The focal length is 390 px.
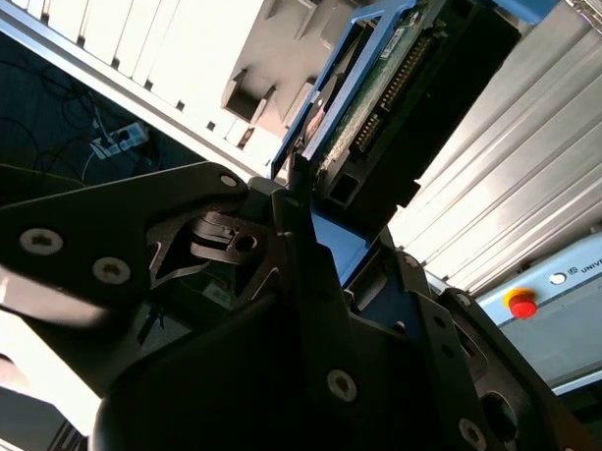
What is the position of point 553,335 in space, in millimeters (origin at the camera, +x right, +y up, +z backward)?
(334, -146, -512)

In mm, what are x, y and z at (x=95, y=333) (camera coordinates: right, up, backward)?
(-36, -19, -67)

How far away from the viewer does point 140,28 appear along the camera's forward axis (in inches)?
15.45

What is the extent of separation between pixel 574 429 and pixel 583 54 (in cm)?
38.9

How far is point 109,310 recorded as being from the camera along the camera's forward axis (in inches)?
2.53

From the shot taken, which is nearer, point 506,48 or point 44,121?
point 506,48

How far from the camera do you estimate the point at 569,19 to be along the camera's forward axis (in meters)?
0.340

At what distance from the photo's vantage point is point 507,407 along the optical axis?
96 millimetres

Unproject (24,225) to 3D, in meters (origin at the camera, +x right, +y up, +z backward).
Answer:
(-0.050, 0.000, -0.069)

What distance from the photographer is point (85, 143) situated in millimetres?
1419

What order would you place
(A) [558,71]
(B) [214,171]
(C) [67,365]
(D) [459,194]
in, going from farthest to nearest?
(D) [459,194] → (A) [558,71] → (B) [214,171] → (C) [67,365]

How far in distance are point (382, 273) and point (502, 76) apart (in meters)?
0.336

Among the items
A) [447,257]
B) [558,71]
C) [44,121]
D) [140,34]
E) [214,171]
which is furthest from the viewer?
[44,121]

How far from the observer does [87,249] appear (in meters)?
0.071

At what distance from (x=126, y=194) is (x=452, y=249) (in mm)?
471

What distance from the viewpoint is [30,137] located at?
1.426 meters

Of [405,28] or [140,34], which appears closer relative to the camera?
[405,28]

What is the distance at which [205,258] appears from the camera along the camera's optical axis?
11.0 cm

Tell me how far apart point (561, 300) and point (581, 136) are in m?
0.203

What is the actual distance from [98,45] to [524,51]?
16.85 inches

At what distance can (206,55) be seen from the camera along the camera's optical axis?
39.9 centimetres

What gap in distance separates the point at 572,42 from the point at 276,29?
0.891ft

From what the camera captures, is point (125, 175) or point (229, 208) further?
point (125, 175)
